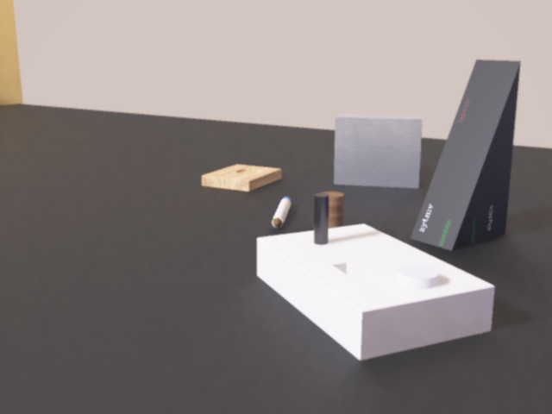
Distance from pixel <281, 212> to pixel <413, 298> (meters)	0.257
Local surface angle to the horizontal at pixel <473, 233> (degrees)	90
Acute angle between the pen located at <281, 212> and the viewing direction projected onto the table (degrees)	7
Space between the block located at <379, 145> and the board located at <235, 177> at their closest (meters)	0.065
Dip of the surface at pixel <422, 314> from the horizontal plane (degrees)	90
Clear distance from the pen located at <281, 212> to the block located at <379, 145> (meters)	0.113
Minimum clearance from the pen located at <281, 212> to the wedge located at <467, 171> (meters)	0.110
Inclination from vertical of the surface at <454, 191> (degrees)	27
